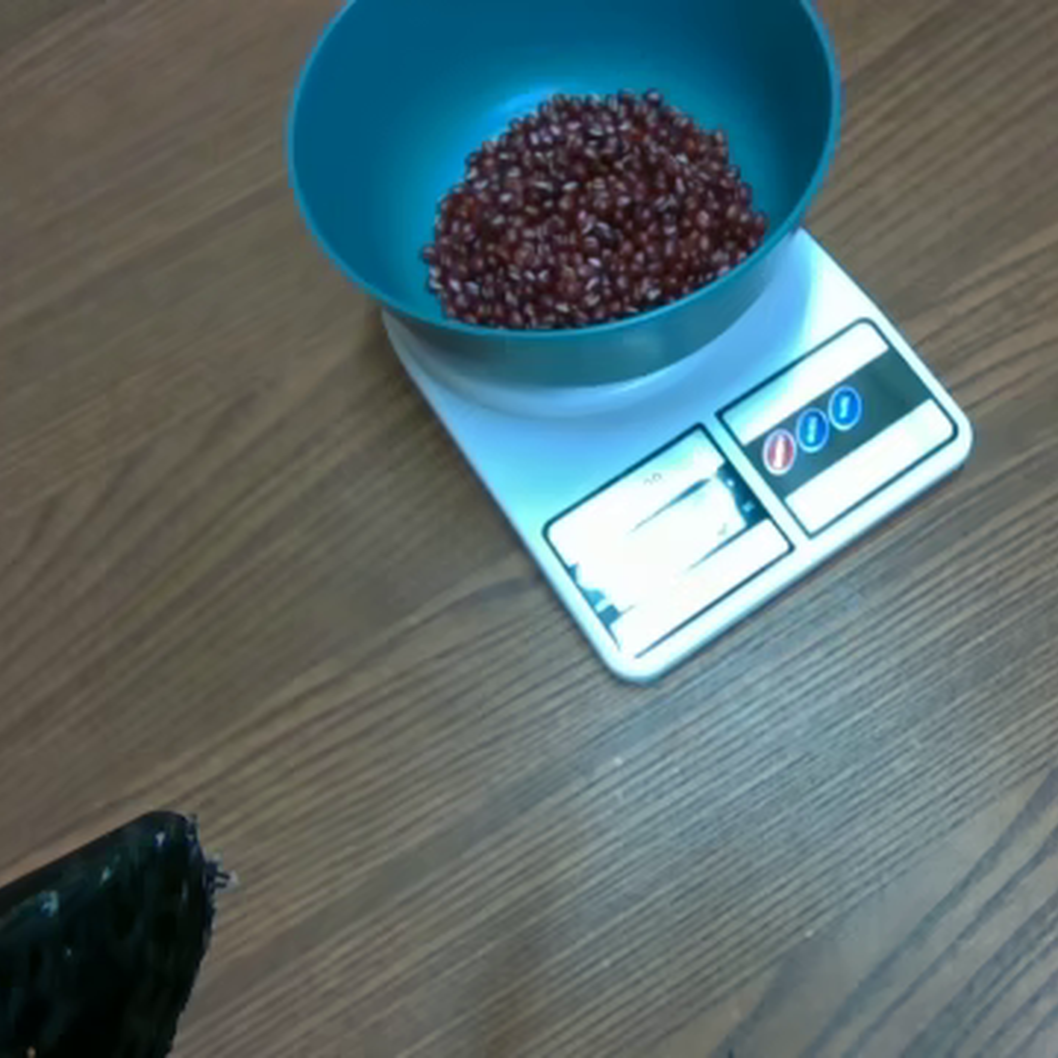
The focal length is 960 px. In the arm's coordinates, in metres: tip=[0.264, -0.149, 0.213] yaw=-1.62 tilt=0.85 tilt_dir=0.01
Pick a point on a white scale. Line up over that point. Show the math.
White scale: at (686, 483)
Spot straight below the gripper: (709, 906)
Gap right in the image ≈ -0.008 m
Gap up in the image ≈ 0.135 m
Image right, in the arm's axes = (cos(yaw), sin(yaw)) = (cos(-1.62), sin(-1.62)) = (-0.049, -0.999)
Image up, in the arm's axes = (-sin(yaw), cos(yaw)) = (0.999, -0.049)
Move = gap right · image right + gap up · image up = -0.008 · (-0.049, -0.999) + 0.135 · (0.999, -0.049) = (0.135, 0.001) m
Target = tip + move = (0.264, -0.149) + (0.135, 0.001) = (0.399, -0.148) m
Length of the move = √(0.135² + 0.001²) = 0.135 m
Lined up before the move (within 0.02 m)? 0.135 ≥ 0.02, so no
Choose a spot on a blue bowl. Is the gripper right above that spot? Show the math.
Blue bowl: at (430, 69)
Spot straight below the gripper: (709, 906)
Gap right in the image ≈ -0.095 m
Gap up in the image ≈ 0.272 m
Image right, in the arm's axes = (cos(yaw), sin(yaw)) = (cos(-1.62), sin(-1.62)) = (-0.049, -0.999)
Image up, in the arm's axes = (-sin(yaw), cos(yaw)) = (0.999, -0.049)
Move = gap right · image right + gap up · image up = -0.095 · (-0.049, -0.999) + 0.272 · (0.999, -0.049) = (0.276, 0.082) m
Target = tip + move = (0.264, -0.149) + (0.276, 0.082) = (0.540, -0.067) m
Length of the move = √(0.276² + 0.082²) = 0.288 m
Lined up (within 0.02 m)? 0.288 ≥ 0.02, so no
